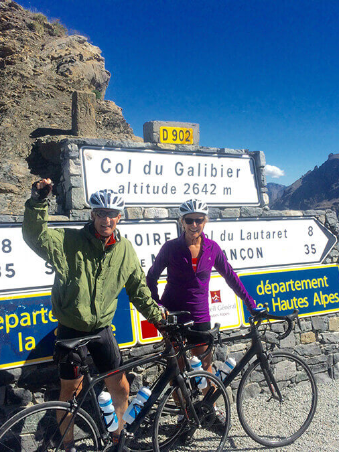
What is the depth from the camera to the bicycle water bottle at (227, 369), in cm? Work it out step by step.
Edge pixels: (234, 358), (218, 377)
Real size across the view ≈ 23.2 cm
Size in pixels = √((234 − 218)² + (377 − 358)²) = 25 px
Focal length ≈ 350 px
Depth = focal length × real size ÷ size in pixels = 350 × 23.2 ÷ 25 = 324.8 cm
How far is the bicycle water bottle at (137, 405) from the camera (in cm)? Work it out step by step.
Edge pixels: (148, 387), (125, 422)
Real size across the view ≈ 31.9 cm
Size in pixels = √((148 − 125)² + (422 − 387)²) = 42 px
Depth = focal length × real size ÷ size in pixels = 350 × 31.9 ÷ 42 = 265.8 cm
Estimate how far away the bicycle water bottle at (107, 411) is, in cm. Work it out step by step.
Edge pixels: (102, 391), (114, 431)
Real size across the view ≈ 29.7 cm
Size in pixels = √((114 − 102)² + (431 − 391)²) = 42 px
Depth = focal length × real size ÷ size in pixels = 350 × 29.7 ÷ 42 = 247.5 cm
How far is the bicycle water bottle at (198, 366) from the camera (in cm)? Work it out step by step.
Edge pixels: (192, 356), (202, 389)
Real size across the view ≈ 30.3 cm
Size in pixels = √((202 − 192)² + (389 − 356)²) = 34 px
Depth = focal length × real size ÷ size in pixels = 350 × 30.3 ÷ 34 = 311.9 cm
